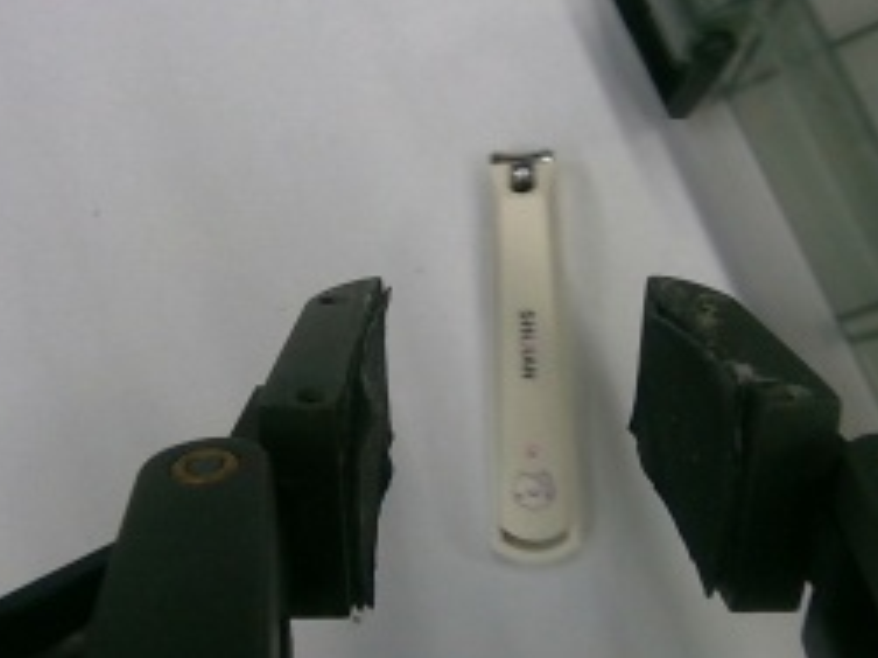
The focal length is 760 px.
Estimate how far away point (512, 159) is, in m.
0.130
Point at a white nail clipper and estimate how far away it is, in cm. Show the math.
Location: (536, 484)
Edges: (533, 155), (537, 561)
Apparent size = √((537 − 533)² + (561 − 155)²) = 406 px
Real size ≈ 7.0 cm
Depth = focal length × real size / apparent size = 760 × 7.0 / 406 = 13.1 cm
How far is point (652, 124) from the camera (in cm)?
13.9
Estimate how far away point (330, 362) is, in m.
0.085
